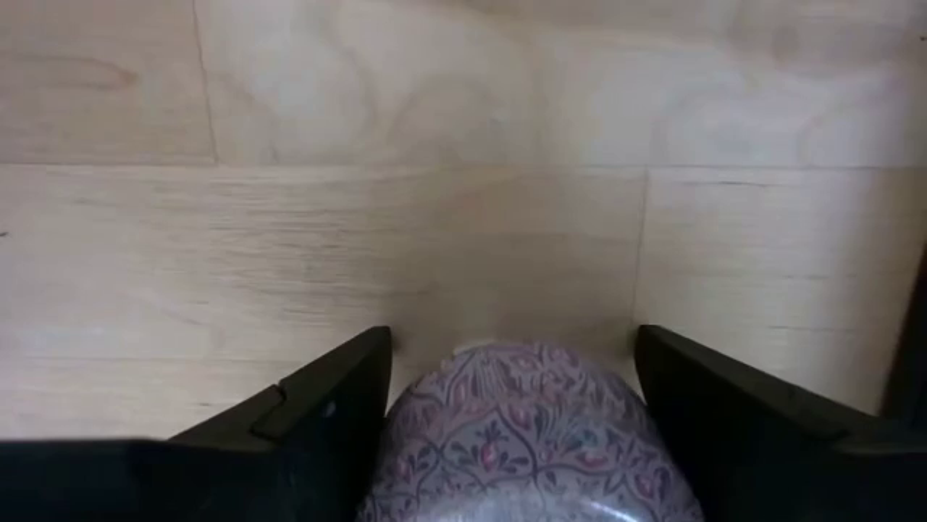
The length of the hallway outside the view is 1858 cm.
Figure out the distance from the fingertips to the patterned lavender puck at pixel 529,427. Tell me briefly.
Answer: 34 millimetres from the fingertips.
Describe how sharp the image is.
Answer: Somewhat soft and blurry.
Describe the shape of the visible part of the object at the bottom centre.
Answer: Its visible part has a rounded, dome-like outline.
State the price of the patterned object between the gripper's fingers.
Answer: Can't tell from the photo.
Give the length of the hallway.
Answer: 1858 cm.
